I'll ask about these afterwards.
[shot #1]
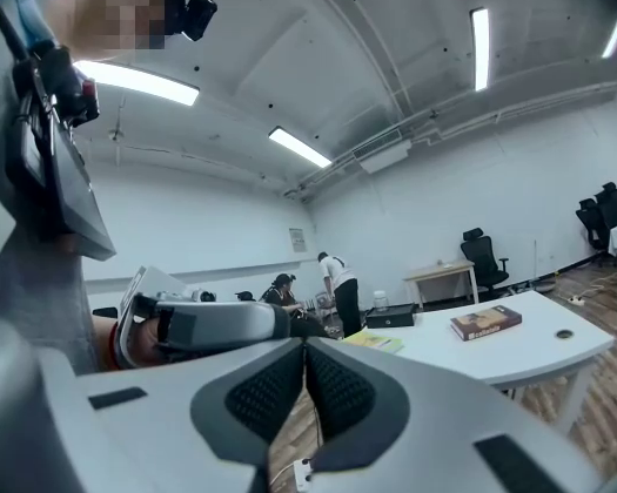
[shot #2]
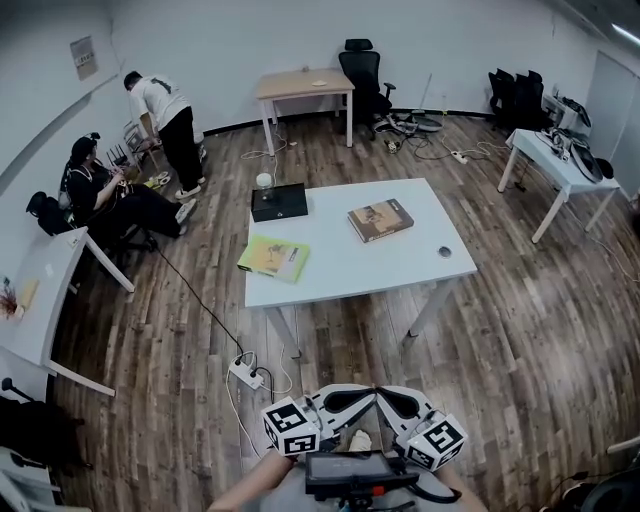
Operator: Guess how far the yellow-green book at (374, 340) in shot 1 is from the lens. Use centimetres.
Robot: 65 cm
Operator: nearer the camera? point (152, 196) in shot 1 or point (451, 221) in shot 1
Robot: point (152, 196) in shot 1
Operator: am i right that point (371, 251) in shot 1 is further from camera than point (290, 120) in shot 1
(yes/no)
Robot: yes
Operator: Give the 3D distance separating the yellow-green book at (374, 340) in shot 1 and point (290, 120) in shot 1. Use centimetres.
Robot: 293 cm
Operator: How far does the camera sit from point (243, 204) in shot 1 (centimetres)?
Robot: 310 cm
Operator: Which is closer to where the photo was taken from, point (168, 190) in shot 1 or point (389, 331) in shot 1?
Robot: point (389, 331) in shot 1
